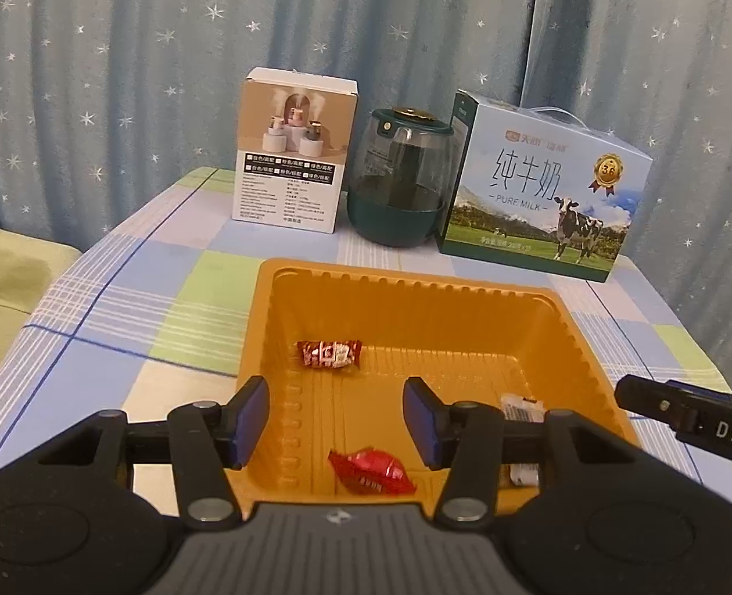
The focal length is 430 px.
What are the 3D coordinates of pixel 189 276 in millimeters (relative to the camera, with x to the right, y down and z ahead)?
(-181, -20, 420)

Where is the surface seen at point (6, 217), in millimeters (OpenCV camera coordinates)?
(-873, -189, 774)

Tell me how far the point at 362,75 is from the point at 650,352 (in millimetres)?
625

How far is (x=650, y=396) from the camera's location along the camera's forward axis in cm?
18.4

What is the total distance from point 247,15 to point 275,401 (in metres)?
0.62

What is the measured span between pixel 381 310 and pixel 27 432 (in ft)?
1.00

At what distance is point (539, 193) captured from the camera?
52.5cm

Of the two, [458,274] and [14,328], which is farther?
[14,328]

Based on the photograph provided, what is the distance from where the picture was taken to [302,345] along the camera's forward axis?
0.36 metres

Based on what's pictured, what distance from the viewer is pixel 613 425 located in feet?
0.90

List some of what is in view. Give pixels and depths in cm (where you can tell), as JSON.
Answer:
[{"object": "bright red candy", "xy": [373, 470], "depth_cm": 22.9}, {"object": "dark red wrapped candy", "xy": [329, 354], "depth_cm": 34.5}, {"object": "blue milk carton", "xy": [547, 203], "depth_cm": 53.2}, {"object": "dark green glass jar", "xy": [402, 186]}, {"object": "white humidifier box", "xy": [291, 174], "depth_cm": 51.2}, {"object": "orange plastic tray", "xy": [408, 293], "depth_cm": 36.7}]

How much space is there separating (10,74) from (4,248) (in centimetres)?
38.7

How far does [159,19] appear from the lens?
22.68 inches

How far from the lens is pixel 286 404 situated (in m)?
0.32

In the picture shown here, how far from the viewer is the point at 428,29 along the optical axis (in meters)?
0.63

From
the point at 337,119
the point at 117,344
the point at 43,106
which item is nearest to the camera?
the point at 117,344

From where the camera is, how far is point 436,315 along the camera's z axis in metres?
0.38

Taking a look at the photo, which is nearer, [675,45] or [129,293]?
[129,293]
